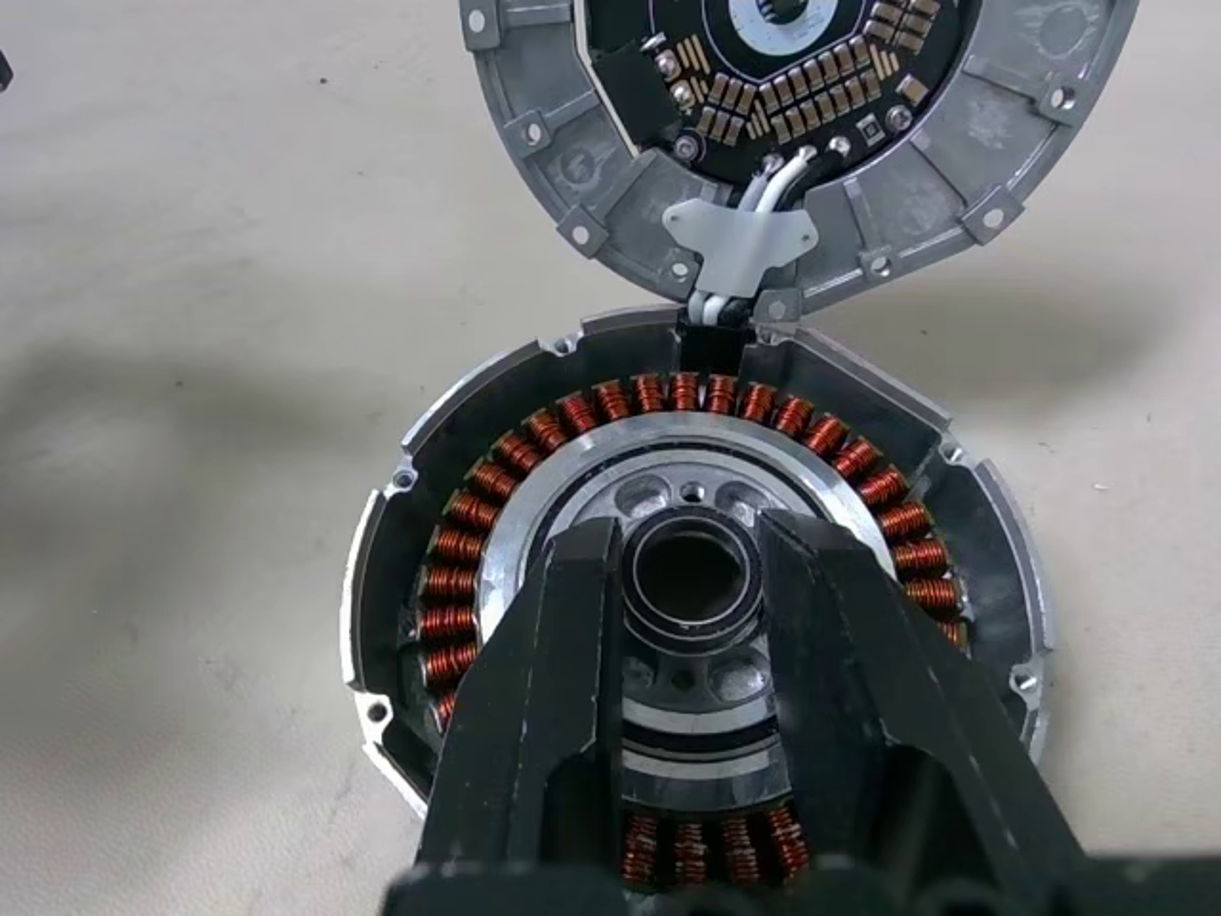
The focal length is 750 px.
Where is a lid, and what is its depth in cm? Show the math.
Pixel: (783, 153)
Endpoints: (516, 161), (1055, 161)
Span in the image = 1055 − 516 = 539 px
Real span ≈ 7.7 cm
Distance = focal length × real span ÷ span in the image = 750 × 7.7 ÷ 539 = 10.7 cm
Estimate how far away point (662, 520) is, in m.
0.106
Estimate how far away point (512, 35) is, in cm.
10.1
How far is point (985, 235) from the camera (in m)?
0.109
